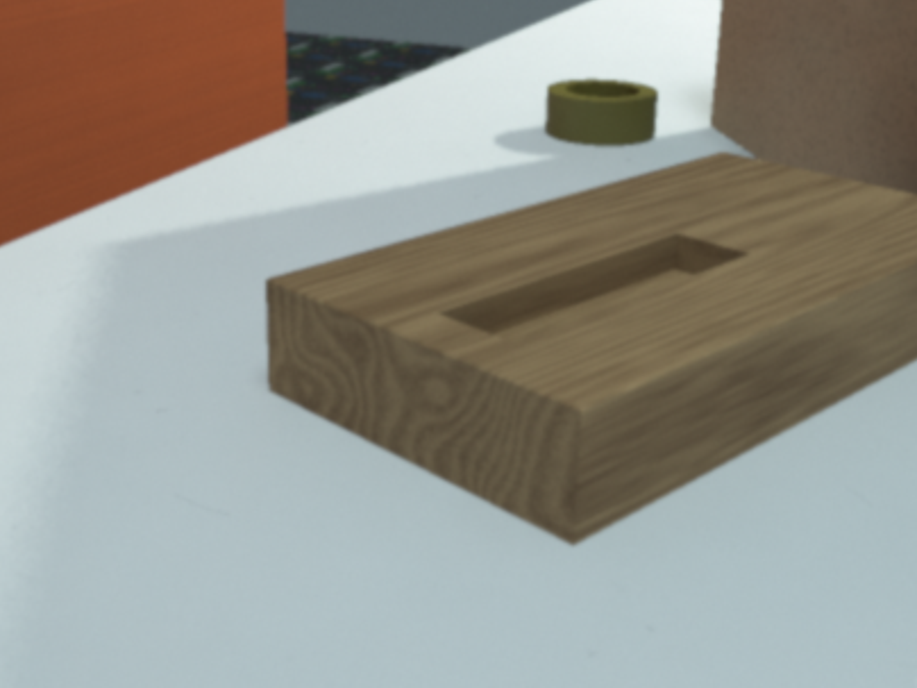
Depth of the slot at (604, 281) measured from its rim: 10 mm
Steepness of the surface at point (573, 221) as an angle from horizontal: 0°
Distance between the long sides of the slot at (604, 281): 22 mm
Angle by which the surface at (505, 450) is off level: 90°
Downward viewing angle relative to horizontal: 22°
